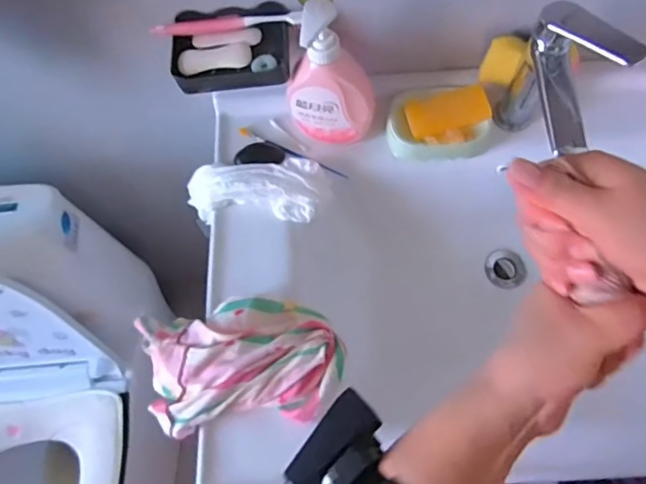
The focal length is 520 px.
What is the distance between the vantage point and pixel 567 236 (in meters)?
0.30

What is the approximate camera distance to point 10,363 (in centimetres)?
103.8

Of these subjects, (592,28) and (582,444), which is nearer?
(592,28)

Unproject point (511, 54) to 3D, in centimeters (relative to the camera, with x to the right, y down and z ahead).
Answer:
(23.5, -23.3, 62.5)

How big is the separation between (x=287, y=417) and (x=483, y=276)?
330 millimetres

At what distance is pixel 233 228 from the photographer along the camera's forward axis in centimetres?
65.4

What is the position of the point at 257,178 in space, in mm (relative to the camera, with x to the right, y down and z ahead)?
(-81, -81, 649)

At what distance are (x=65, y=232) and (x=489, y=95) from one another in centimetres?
66.9

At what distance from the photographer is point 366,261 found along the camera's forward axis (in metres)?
0.72

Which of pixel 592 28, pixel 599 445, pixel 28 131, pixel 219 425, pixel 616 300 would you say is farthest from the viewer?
pixel 28 131

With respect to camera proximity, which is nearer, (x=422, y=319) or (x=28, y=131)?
(x=422, y=319)

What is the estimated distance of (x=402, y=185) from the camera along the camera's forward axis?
0.72 metres

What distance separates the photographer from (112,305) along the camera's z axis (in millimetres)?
943

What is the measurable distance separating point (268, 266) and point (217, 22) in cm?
29.8

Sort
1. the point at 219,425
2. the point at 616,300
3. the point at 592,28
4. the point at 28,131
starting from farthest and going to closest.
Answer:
the point at 28,131 > the point at 219,425 > the point at 592,28 > the point at 616,300

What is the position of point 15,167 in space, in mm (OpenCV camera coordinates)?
(-527, -129, 899)

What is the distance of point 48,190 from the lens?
2.646ft

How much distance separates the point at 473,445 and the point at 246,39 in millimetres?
498

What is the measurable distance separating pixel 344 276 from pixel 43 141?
1.794 ft

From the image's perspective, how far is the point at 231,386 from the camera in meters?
0.53

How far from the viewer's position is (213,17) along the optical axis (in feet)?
1.98

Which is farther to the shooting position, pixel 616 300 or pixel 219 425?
pixel 219 425

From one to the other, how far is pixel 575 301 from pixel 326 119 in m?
0.40
